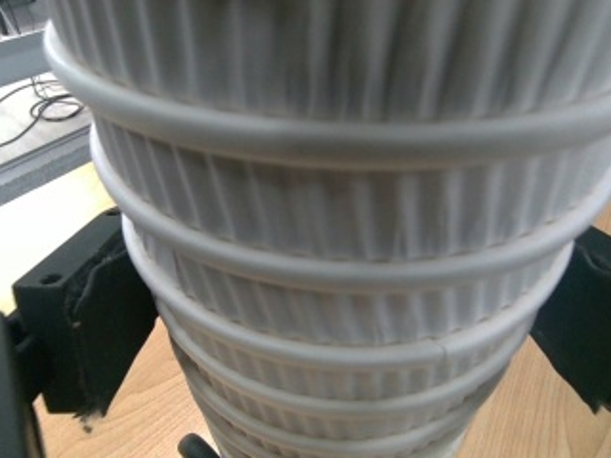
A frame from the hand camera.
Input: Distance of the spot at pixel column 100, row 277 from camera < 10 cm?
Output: yes
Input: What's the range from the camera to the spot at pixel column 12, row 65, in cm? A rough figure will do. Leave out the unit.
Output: 146
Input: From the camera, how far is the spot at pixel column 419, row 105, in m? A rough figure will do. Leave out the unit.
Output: 0.03
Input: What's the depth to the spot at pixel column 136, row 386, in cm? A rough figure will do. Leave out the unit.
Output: 26
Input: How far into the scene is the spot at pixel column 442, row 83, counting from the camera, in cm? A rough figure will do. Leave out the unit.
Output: 3
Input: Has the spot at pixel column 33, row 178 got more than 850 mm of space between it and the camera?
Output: yes
